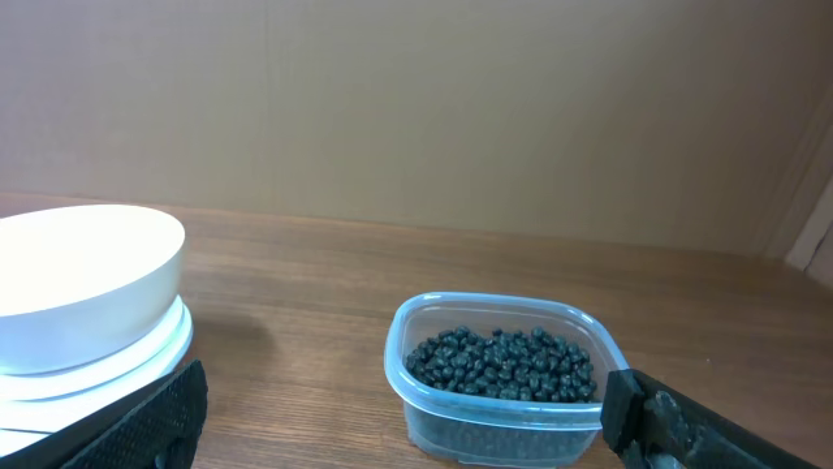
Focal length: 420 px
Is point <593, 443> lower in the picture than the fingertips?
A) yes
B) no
A) yes
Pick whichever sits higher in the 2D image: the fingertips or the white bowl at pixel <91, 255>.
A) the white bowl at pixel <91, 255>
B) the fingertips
A) the white bowl at pixel <91, 255>
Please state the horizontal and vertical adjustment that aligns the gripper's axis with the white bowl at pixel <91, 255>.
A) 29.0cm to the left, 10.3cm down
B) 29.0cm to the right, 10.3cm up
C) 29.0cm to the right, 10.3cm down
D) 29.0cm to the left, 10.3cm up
A) 29.0cm to the left, 10.3cm down
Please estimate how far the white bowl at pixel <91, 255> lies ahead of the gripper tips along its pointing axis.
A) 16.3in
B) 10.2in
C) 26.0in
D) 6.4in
B) 10.2in
